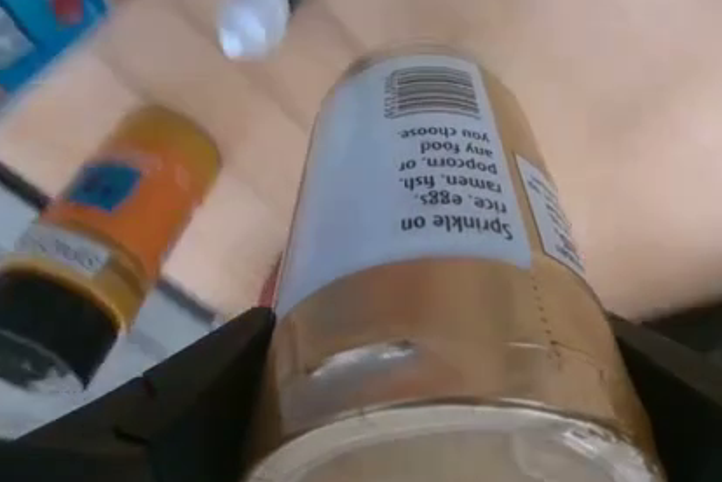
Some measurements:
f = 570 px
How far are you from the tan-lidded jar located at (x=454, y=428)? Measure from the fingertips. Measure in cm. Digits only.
4.6
